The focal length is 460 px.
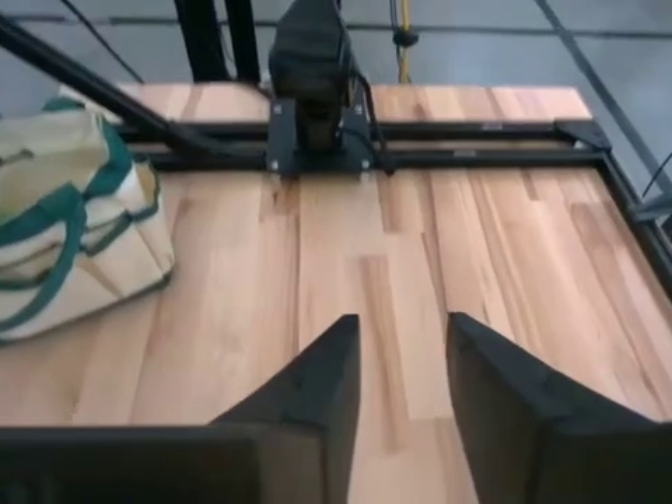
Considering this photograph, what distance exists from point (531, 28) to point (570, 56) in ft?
1.095

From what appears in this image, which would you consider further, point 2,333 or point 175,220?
point 175,220

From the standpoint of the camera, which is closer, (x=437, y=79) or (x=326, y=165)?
(x=326, y=165)

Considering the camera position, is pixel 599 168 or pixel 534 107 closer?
pixel 599 168

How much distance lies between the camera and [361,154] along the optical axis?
0.545m

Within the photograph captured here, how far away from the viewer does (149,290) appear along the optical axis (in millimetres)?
454

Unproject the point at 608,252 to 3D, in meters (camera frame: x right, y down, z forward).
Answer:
(0.307, 0.001, 0.492)

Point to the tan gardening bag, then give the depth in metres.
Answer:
(31, 224), 0.324 metres

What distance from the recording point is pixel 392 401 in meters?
0.390

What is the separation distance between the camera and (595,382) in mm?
401

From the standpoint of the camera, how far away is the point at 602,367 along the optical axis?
410 mm

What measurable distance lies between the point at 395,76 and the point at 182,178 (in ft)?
6.389

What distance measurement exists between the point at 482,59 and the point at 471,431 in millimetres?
2661

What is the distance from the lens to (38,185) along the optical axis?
0.414 meters

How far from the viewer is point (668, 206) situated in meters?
0.493

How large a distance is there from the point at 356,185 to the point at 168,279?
236mm

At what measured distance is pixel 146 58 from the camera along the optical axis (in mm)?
2290

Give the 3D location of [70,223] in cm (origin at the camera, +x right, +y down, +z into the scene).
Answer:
(-18.9, -2.0, 33.4)
